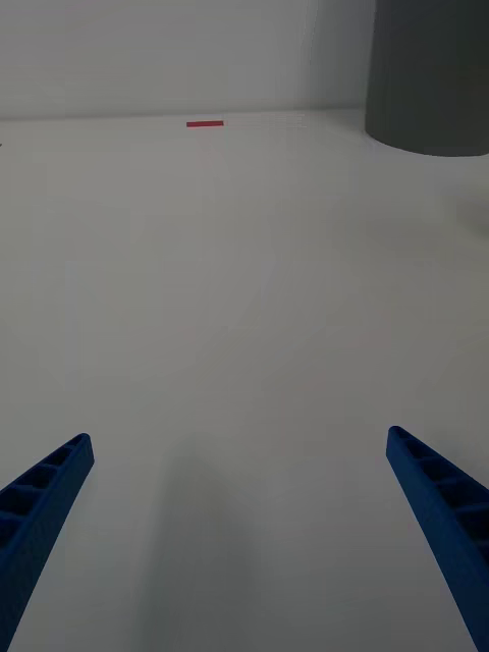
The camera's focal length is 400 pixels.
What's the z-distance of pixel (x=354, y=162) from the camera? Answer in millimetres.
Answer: 406 millimetres or so.
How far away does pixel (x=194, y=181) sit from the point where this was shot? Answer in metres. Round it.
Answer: Approximately 0.38 metres.
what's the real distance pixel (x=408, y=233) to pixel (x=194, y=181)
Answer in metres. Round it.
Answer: It comes to 0.20 metres.
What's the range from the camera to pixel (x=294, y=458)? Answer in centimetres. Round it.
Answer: Estimated at 18 centimetres.
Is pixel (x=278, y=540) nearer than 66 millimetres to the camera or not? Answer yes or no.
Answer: no
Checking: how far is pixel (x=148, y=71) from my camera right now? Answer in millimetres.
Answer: 481 millimetres or so.
